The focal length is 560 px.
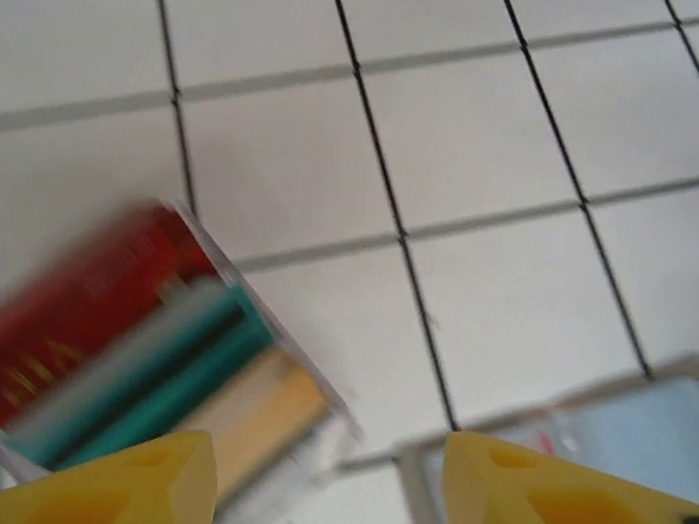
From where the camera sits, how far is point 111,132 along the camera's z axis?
27.9 centimetres

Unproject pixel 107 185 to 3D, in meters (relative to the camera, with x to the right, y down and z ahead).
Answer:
(-0.121, -0.038, 0.270)

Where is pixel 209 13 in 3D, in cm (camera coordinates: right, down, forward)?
(-7.9, -14.0, 30.6)

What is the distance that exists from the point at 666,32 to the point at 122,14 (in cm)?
31.7

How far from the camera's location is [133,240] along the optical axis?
0.620 ft

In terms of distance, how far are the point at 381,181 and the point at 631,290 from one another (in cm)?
13.7

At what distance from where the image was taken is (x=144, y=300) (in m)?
0.198

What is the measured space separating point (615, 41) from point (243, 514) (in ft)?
1.062

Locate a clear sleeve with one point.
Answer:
(128, 350)

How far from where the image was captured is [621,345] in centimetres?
27.5

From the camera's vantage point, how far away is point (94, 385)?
0.180 m

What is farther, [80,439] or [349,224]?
[349,224]

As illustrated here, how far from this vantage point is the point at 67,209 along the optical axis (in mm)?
265

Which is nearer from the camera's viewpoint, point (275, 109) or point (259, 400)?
point (259, 400)

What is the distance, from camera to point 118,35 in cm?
29.6

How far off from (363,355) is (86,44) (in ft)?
0.732

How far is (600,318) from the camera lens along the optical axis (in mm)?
278
